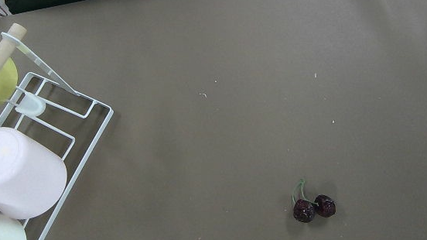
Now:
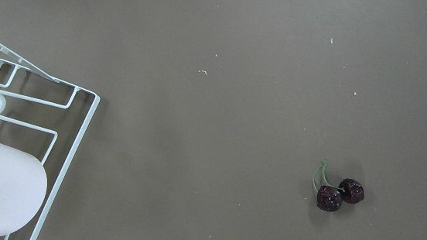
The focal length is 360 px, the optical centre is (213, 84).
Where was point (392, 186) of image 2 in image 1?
[361, 204]
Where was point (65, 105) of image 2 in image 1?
[83, 115]
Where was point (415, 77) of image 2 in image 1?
[386, 110]
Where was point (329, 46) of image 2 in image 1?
[313, 79]
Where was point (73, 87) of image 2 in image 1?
[91, 100]
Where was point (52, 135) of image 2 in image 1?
[70, 140]
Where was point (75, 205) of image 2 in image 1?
[85, 202]
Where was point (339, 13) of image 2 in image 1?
[323, 52]
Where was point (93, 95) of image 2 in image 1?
[108, 108]
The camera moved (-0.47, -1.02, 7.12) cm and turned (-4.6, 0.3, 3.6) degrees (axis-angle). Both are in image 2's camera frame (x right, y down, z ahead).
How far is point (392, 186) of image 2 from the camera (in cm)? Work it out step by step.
Same point in image 1: (361, 204)
Lens distortion: small
Corrected for the turn = (361, 204) rotated by (4.6, -0.3, -3.6) degrees = (362, 163)
Disparity in x = 362 - 392 = -30 px
Pixels from centre = 362 - 213 = 149 px
Depth = (focal length · move right - pixels from centre · move ahead) / disparity = (360 · (-0.47) - 149 · 7.12) / (-30) = (-169.2 - 1060.88) / (-30) = -1230.08 / (-30) = 41.0 cm
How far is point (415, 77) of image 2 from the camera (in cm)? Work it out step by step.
Same point in image 1: (386, 110)
Lens distortion: small
Corrected for the turn = (386, 110) rotated by (4.6, -0.3, -3.6) degrees = (384, 70)
Disparity in x = 384 - 415 = -31 px
Pixels from centre = 384 - 213 = 171 px
Depth = (focal length · move right - pixels from centre · move ahead) / disparity = (360 · (-0.47) - 171 · 7.12) / (-31) = (-169.2 - 1217.52) / (-31) = -1386.72 / (-31) = 44.7 cm
